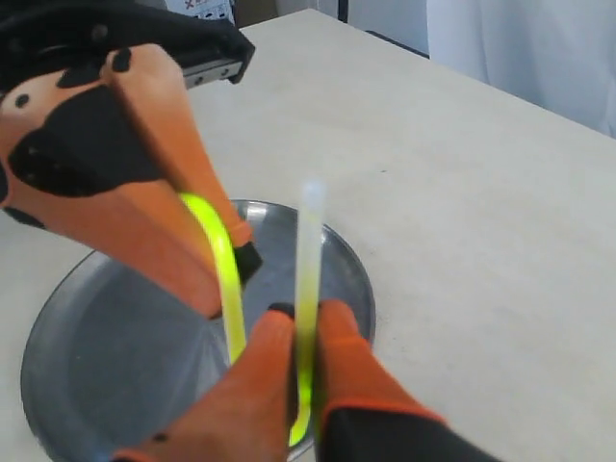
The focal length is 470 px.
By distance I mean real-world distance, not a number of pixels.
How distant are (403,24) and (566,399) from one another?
3.595 feet

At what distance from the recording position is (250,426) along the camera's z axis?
6.6 cm

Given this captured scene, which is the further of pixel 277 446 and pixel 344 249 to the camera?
pixel 344 249

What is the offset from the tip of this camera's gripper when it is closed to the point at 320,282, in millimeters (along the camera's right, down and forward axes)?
(12, 28, 278)

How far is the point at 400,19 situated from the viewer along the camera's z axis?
122.6cm

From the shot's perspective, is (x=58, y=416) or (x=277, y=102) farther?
(x=277, y=102)

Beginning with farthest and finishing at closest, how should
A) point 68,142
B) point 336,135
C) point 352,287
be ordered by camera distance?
point 336,135 > point 352,287 > point 68,142

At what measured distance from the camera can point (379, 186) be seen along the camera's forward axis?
500 millimetres

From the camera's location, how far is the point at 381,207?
47.5cm

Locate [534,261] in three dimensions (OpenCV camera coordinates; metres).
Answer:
(0.194, 0.043, 0.408)

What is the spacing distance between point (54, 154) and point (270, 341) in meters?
0.08

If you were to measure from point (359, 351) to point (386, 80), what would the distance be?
2.123 feet

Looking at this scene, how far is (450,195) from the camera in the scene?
480 millimetres

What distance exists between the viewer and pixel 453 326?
1.191 ft

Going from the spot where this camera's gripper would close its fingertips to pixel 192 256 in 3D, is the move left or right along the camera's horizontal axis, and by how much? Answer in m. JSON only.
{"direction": "left", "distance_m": 0.033}

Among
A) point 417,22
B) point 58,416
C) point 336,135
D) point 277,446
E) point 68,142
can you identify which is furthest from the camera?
point 417,22

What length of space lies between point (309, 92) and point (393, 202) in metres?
0.27

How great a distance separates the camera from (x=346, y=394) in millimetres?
75

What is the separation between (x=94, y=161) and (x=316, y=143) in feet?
1.50

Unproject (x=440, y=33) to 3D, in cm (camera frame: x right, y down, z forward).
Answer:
(23.9, -31.9, 85.7)

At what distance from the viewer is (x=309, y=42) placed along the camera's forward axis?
2.710 ft

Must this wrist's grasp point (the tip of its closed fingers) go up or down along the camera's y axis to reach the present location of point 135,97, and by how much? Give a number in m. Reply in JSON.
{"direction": "up", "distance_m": 0.064}

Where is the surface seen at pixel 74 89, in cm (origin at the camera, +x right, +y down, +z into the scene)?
(-6.4, -3.3, 13.2)

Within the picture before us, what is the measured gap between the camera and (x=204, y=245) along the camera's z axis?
0.14m

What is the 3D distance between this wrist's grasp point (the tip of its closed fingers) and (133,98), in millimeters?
82

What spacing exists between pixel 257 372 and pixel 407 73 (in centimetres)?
68.0

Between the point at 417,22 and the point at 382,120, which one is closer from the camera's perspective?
the point at 382,120
